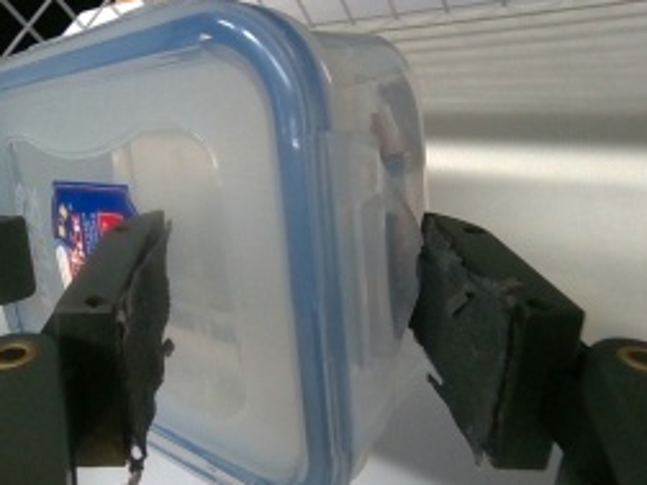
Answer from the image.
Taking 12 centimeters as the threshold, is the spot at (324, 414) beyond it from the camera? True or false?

false

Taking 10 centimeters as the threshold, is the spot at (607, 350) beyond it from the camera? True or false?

false

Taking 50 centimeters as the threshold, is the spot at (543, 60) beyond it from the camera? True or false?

false

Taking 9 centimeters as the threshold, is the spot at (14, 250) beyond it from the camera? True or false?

true

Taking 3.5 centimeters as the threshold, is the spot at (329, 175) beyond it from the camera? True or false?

true

